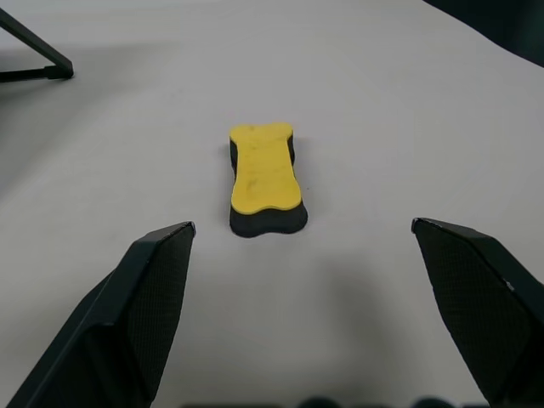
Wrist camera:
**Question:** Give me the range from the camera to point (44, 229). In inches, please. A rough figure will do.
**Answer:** ~6 inches

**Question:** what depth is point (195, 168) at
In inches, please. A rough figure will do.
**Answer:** ~8 inches

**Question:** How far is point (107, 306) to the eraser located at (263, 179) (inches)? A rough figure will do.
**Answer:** ~4 inches

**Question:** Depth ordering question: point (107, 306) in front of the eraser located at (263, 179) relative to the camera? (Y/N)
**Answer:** Y

